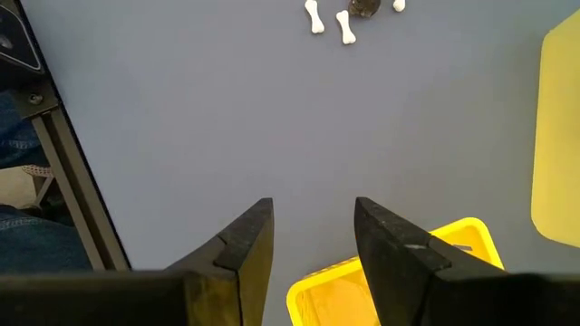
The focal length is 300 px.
As seen by the hand camera, should the hand move up or down to line up on the bright yellow bin at pixel x=329, y=300? Answer in JSON.
=> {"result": "down"}
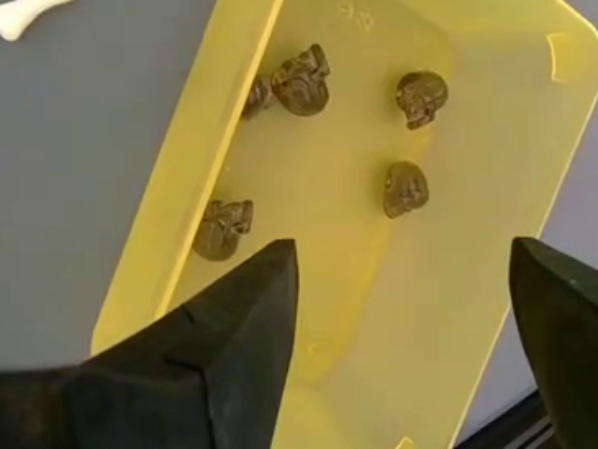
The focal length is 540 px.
As seen by the hand camera, should the hand move up or down to line up on the small white bone at pixel x=12, y=15? Answer in JSON.
=> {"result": "up"}
